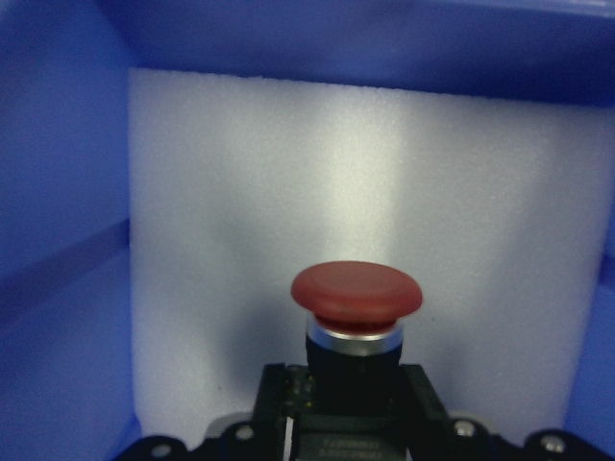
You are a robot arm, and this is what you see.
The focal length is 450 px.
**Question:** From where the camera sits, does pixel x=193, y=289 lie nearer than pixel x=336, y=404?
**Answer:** No

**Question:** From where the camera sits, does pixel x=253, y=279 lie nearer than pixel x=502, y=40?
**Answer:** No

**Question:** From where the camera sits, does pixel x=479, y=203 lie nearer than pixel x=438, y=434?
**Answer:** No

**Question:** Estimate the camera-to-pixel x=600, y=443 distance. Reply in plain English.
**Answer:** It's 15.9 centimetres away.

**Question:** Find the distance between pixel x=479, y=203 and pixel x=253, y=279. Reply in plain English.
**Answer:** Approximately 8.9 centimetres.

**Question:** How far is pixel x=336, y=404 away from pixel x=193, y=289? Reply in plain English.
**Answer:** My estimate is 7.1 centimetres.

